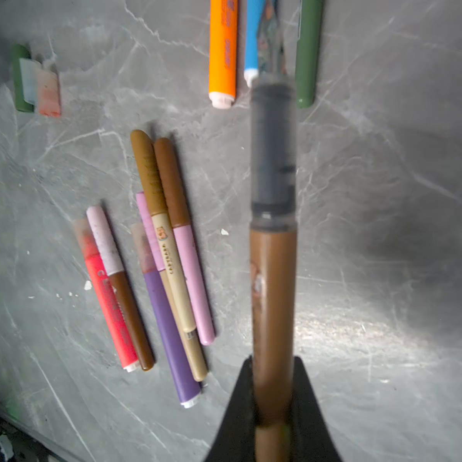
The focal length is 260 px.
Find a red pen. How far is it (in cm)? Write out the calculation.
Position in the image: (97, 275)
Opposite edges: (78, 219), (132, 370)
Span in the image = √((132 − 78)² + (370 − 219)²) = 160 px
Physical span ≈ 13.4 cm
Depth = focal length × physical span / span in the image = 260 × 13.4 / 160 = 21.8 cm
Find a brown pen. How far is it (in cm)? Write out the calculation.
Position in the image: (95, 214)
Opposite edges: (92, 206), (150, 368)
Span in the image = √((150 − 92)² + (368 − 206)²) = 172 px
Physical span ≈ 13.8 cm
Depth = focal length × physical span / span in the image = 260 × 13.8 / 172 = 20.9 cm
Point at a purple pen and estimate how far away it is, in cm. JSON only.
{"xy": [188, 387], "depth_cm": 19.0}
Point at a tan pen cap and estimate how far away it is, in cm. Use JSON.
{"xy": [167, 162], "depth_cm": 17.8}
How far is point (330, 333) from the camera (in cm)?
14.9
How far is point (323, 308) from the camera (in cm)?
14.9
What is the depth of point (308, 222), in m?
0.149
